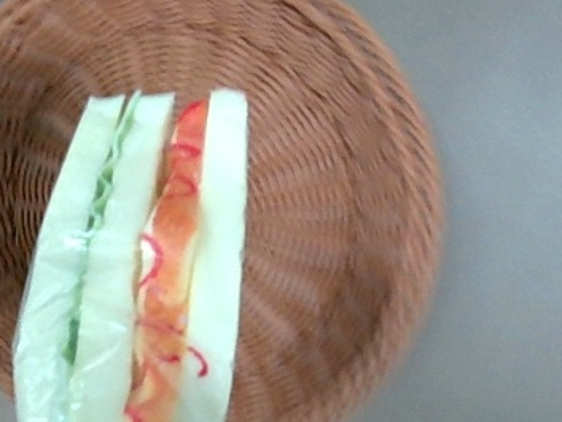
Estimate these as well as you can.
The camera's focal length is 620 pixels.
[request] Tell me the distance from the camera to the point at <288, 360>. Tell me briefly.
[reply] Roughly 0.375 meters from the viewpoint.
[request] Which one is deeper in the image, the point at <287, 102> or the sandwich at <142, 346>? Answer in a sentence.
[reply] The point at <287, 102> is the farther one.
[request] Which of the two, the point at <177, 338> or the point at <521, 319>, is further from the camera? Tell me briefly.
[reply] Looks like the point at <521, 319>.
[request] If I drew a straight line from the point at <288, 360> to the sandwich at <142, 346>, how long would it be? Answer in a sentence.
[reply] My estimate is 0.265 meters.
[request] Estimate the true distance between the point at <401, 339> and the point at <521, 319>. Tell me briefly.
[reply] Estimated: 0.094 meters.
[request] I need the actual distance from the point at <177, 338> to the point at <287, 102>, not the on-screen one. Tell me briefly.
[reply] Straight line: 0.253 meters.
